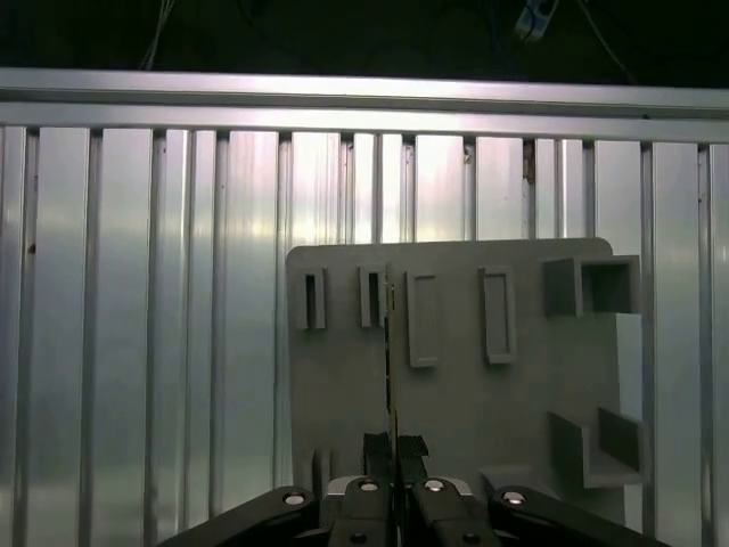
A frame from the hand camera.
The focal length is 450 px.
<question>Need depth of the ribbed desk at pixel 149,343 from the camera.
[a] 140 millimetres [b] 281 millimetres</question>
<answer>b</answer>
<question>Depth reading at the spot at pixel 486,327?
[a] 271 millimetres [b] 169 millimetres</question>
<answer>a</answer>
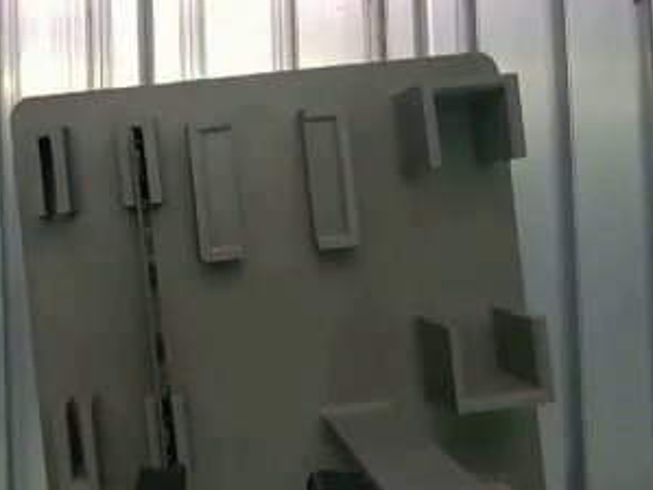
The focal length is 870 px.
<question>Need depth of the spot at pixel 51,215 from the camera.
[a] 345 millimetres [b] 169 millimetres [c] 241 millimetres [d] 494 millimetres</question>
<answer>a</answer>
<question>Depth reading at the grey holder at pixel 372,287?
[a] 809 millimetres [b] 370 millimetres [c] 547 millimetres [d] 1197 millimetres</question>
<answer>b</answer>
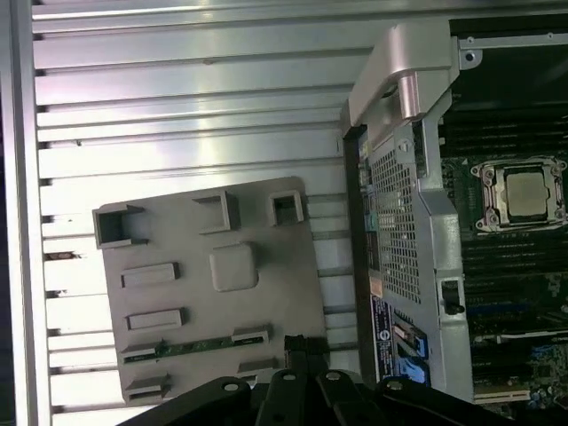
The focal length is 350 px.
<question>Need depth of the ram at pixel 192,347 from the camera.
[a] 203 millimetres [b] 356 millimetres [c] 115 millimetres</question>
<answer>b</answer>
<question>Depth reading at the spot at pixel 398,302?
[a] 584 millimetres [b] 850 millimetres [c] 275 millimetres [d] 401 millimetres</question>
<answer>c</answer>
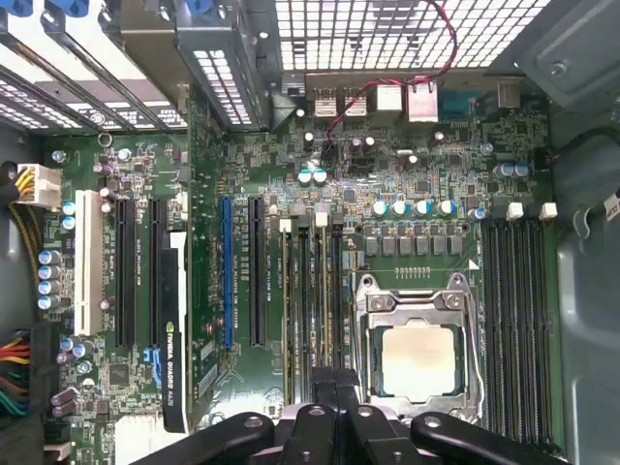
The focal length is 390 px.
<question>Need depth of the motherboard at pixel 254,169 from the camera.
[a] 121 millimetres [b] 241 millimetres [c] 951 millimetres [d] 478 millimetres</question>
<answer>b</answer>
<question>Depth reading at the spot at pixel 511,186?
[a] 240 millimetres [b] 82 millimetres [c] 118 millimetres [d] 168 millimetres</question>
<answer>a</answer>
